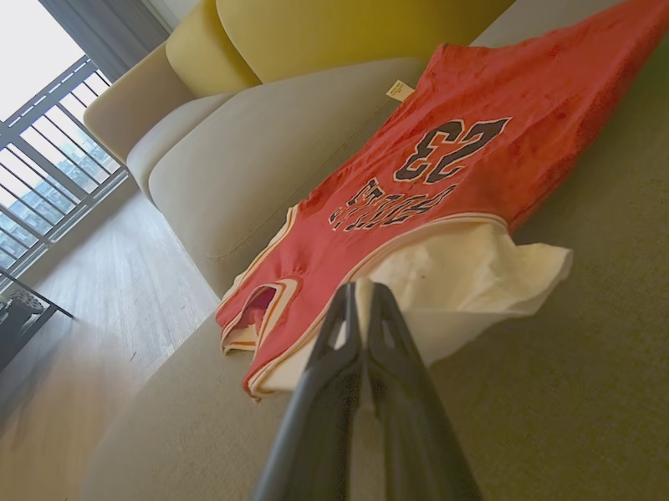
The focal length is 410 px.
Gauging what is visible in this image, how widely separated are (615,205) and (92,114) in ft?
9.80

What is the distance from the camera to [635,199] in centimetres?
22.8

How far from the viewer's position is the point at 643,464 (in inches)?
6.09

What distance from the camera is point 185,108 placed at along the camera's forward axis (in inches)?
88.19

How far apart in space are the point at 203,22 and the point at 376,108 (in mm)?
1268

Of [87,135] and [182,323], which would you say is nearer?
[182,323]

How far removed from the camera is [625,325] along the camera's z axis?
7.47 inches

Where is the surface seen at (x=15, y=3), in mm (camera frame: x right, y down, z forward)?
(-2322, -1804, 3043)

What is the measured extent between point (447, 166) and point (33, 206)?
4.03 metres

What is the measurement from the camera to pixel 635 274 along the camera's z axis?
7.96 inches

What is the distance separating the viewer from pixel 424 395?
0.227ft

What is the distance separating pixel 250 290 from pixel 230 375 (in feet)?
0.28

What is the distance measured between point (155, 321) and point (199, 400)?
128.3 centimetres

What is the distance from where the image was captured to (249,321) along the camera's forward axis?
0.38 meters

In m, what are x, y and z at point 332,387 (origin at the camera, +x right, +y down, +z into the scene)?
(0.000, 0.025, 0.074)

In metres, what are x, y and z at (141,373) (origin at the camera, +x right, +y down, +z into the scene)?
(-0.604, 0.389, 1.311)

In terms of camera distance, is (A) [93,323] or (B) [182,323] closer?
(B) [182,323]

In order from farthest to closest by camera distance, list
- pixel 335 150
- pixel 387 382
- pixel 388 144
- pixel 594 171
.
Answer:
1. pixel 335 150
2. pixel 388 144
3. pixel 594 171
4. pixel 387 382

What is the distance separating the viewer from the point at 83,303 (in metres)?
2.21

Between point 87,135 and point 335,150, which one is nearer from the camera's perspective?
point 335,150

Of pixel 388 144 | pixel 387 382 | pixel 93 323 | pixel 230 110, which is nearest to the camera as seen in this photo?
pixel 387 382

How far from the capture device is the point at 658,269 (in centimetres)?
19.7

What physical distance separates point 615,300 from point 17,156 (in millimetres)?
4168
